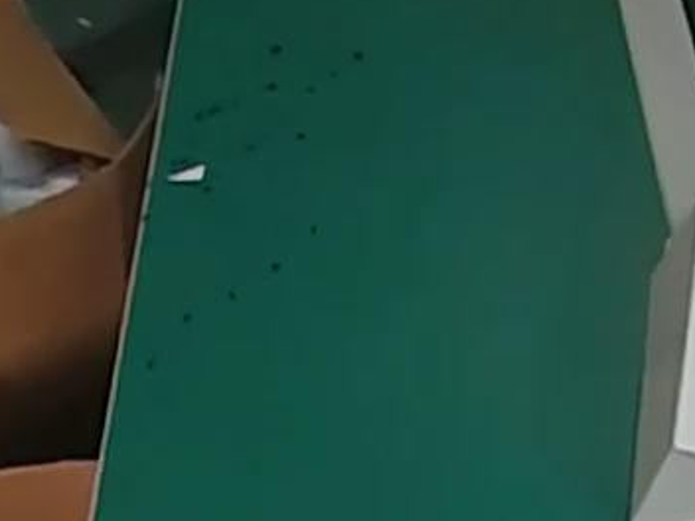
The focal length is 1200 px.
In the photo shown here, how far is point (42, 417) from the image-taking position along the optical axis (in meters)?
1.154

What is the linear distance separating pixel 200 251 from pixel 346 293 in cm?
9.0

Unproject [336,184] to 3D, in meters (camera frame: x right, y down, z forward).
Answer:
(-0.006, -0.044, 0.701)

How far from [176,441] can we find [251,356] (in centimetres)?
5.9

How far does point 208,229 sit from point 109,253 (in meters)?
0.393

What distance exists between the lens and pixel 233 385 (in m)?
0.622

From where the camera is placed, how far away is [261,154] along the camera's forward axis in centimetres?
72.2

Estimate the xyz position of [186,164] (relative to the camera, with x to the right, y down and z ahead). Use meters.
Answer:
(-0.097, -0.057, 0.721)

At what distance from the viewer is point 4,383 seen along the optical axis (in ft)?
3.746

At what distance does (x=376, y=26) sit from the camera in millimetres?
1082

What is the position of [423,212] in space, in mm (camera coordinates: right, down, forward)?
(43, -27, 681)

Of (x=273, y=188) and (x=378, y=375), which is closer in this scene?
(x=378, y=375)

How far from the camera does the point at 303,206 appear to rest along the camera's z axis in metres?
0.691

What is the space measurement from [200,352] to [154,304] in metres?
0.039

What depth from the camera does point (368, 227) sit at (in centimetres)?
68.0

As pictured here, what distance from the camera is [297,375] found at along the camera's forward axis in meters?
0.611

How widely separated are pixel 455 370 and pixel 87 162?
2.339ft

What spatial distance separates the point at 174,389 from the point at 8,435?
1.942 feet

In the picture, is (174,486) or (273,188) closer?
(174,486)

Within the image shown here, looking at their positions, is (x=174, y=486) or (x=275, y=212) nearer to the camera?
(x=174, y=486)

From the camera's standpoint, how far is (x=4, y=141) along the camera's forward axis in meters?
1.205
